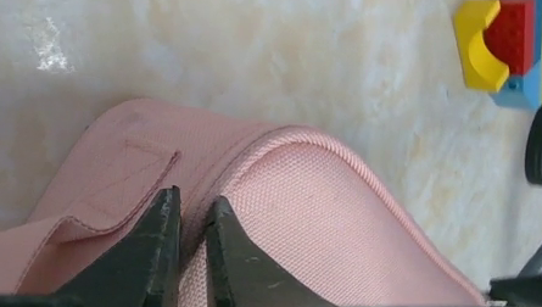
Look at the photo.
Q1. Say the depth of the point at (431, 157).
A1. ~18.1 in

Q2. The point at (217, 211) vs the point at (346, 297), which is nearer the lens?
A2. the point at (217, 211)

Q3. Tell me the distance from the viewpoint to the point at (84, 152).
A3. ~8.0 in

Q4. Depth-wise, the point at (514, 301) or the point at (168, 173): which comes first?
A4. the point at (168, 173)

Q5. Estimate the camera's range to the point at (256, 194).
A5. ~6.4 in

